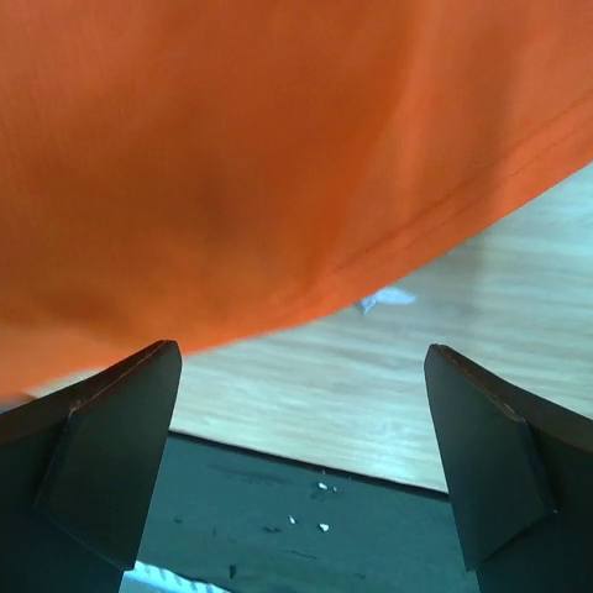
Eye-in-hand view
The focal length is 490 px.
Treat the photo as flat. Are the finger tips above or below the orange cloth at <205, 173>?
below
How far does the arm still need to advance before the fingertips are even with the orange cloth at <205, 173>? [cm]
~6.9 centimetres
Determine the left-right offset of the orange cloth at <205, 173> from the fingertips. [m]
0.036 metres left
